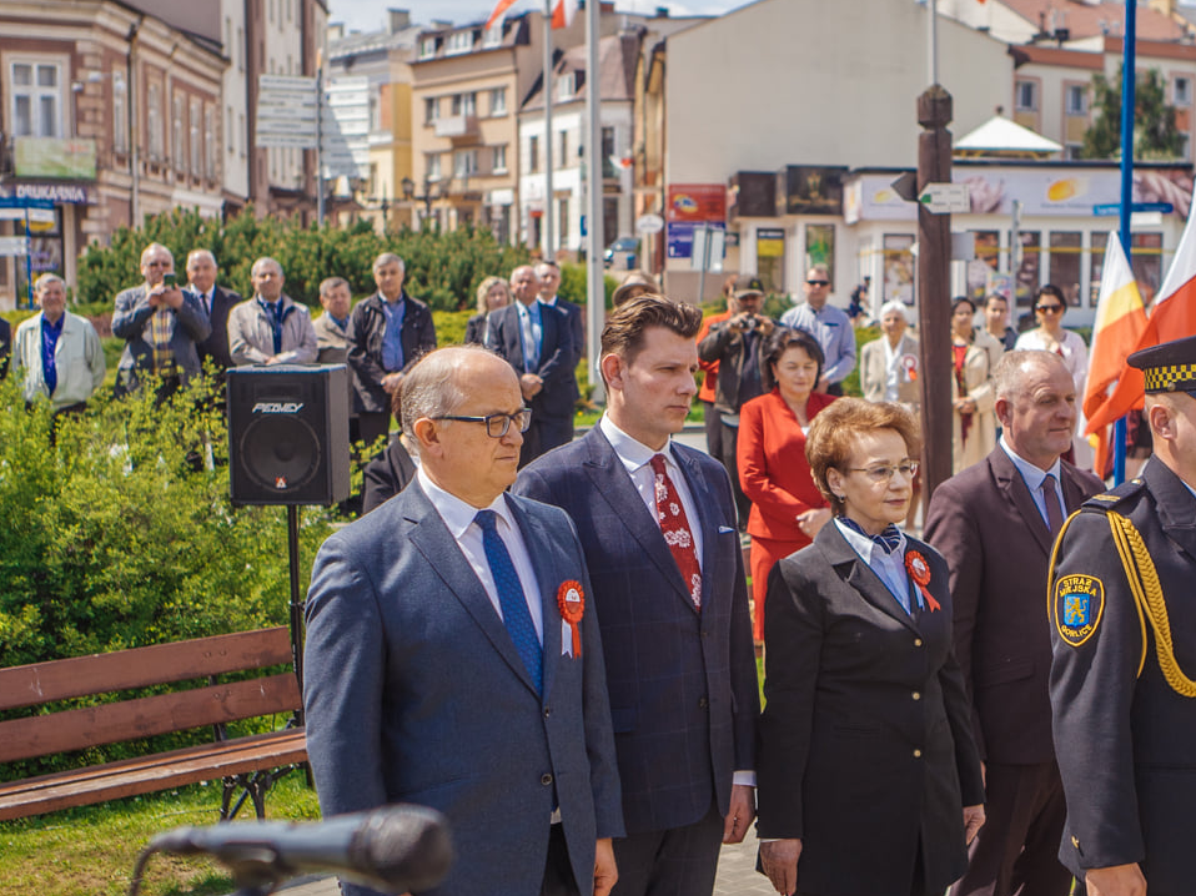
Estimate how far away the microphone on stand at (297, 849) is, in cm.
231.6
